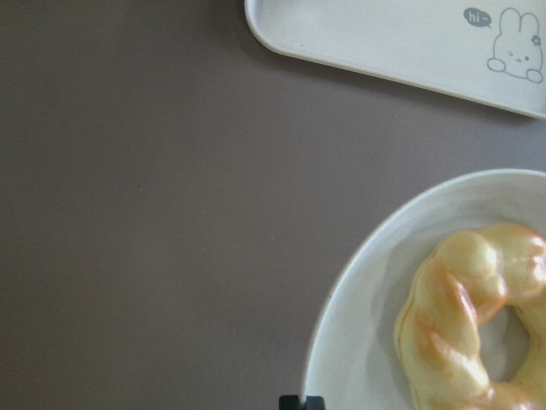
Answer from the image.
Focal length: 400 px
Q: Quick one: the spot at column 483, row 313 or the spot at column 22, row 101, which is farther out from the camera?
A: The spot at column 22, row 101.
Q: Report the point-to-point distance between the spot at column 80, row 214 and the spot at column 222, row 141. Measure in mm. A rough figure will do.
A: 111 mm.
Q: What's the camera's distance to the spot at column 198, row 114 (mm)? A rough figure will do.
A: 293 mm.
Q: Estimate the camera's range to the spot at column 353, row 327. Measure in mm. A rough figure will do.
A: 172 mm.
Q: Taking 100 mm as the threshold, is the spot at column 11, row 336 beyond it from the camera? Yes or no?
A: Yes.
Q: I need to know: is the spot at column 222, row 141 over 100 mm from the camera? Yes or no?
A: Yes.
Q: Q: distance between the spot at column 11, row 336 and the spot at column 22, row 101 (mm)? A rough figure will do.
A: 157 mm.
